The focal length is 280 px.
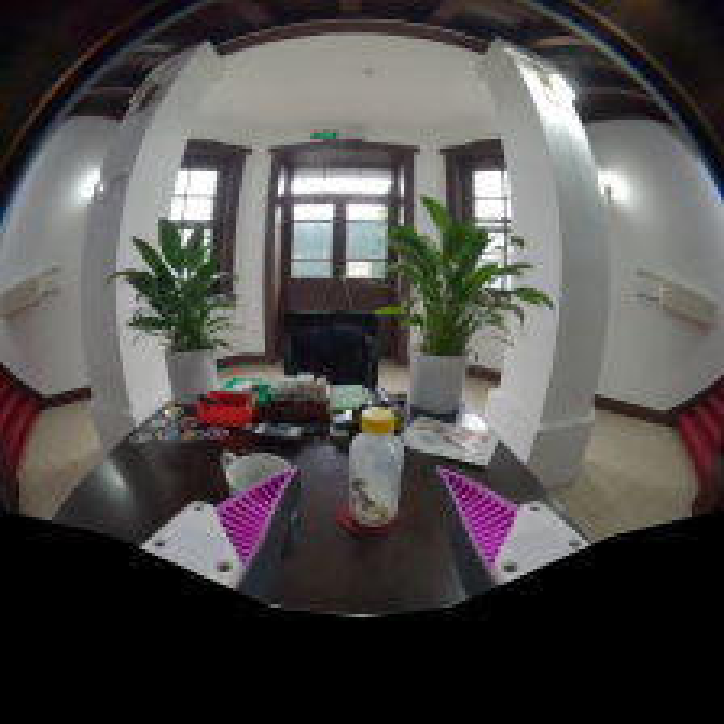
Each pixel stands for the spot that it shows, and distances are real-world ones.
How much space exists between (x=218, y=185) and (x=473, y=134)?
4.347 metres

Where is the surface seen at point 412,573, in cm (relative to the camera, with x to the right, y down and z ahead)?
(6.9, 29.8, 30.8)

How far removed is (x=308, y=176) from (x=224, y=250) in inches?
77.63

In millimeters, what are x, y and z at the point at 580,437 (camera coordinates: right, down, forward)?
(1413, 498, 1372)

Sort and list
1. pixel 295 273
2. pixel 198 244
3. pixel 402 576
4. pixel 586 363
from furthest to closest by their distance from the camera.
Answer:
1. pixel 295 273
2. pixel 586 363
3. pixel 198 244
4. pixel 402 576

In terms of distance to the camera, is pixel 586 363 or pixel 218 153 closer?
pixel 586 363

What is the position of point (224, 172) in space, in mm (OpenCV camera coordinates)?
(-2259, -3085, 3433)

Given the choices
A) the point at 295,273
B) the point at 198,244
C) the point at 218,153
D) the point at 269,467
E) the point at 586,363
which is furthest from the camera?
the point at 295,273

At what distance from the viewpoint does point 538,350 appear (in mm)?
1378

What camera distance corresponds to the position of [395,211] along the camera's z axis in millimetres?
4387

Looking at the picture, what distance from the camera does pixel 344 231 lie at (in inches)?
178.26

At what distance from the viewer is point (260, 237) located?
13.045 feet

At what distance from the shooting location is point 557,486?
149.0 centimetres

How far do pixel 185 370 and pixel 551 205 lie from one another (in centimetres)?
179.6

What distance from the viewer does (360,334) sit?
141.4 centimetres

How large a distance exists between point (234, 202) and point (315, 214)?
1434mm

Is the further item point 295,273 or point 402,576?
point 295,273

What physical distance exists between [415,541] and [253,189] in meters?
4.881

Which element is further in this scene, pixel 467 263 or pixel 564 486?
pixel 564 486

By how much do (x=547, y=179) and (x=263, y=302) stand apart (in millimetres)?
4198

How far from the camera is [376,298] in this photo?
16.190 ft

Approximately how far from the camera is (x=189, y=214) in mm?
3239

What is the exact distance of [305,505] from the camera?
446 mm
